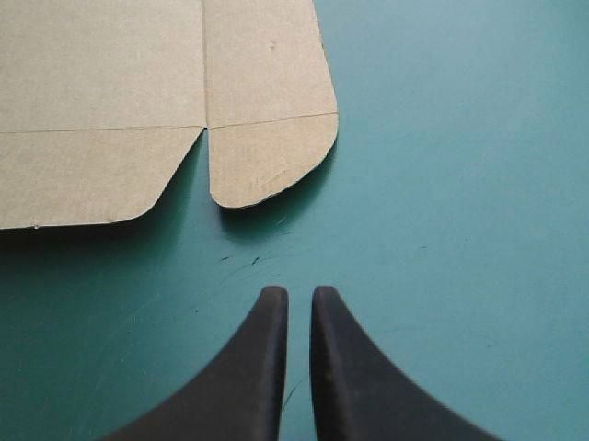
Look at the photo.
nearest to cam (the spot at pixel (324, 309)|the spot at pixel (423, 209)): spot at pixel (324, 309)
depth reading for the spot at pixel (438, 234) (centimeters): 27.6
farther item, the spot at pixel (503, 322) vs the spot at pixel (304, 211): spot at pixel (304, 211)
